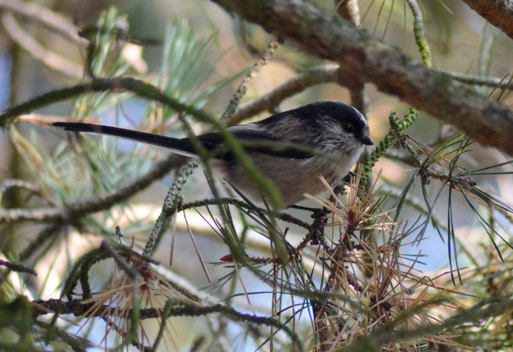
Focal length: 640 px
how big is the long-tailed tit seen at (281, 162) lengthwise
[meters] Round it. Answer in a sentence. In real life, the long-tailed tit seen at (281, 162) is about 0.14 m long.
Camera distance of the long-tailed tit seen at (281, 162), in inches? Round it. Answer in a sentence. The estimated depth of the long-tailed tit seen at (281, 162) from the camera is 11 in.
